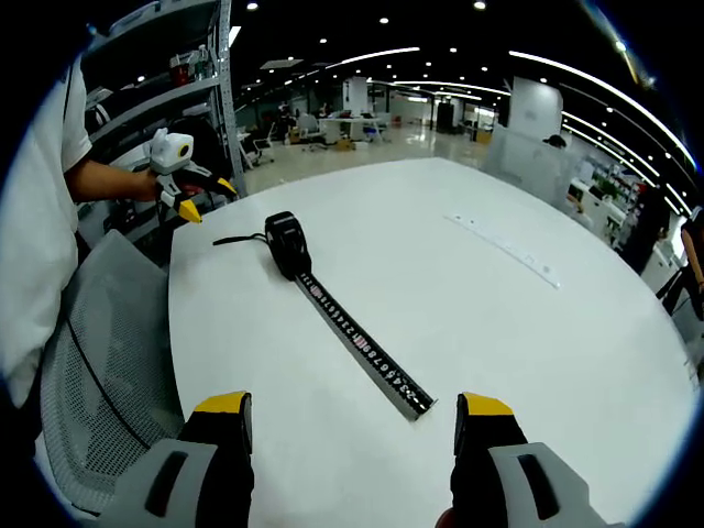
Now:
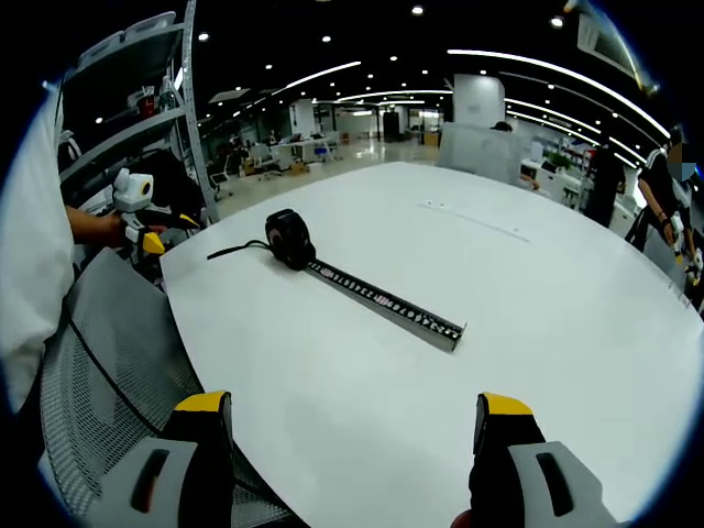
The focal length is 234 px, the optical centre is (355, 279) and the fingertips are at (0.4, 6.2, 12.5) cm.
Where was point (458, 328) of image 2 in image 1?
[429, 399]
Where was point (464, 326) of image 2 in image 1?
[436, 399]
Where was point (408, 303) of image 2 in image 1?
[385, 353]
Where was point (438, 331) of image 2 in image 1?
[405, 396]
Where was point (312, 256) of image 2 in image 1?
[307, 268]
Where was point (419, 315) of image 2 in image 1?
[393, 371]
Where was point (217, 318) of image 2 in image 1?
[203, 318]
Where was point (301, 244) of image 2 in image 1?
[296, 253]
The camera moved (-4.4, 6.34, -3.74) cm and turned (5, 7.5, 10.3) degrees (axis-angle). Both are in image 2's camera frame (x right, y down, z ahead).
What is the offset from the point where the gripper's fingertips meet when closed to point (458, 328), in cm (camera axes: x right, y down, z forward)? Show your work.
In image 1: (429, 399)
Lens distortion: too large to triangulate
Depth: about 22.5 cm
Right of the camera: about 10.8 cm
Down from the camera: about 5.2 cm
From the fingertips = (right, down, depth) - fingertips = (10.8, 5.2, 22.5) - (0.4, 6.2, 12.5) = (10.4, -1.0, 10.0) cm
Would closing now pinch that exact spot? no
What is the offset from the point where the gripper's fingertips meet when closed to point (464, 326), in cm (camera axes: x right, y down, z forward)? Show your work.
In image 1: (436, 399)
Lens distortion: too large to triangulate
Depth: about 22.8 cm
Right of the camera: about 11.8 cm
Down from the camera: about 5.1 cm
From the fingertips = (right, down, depth) - fingertips = (11.8, 5.1, 22.8) - (0.4, 6.2, 12.5) = (11.4, -1.1, 10.3) cm
Would closing now pinch that exact spot? no
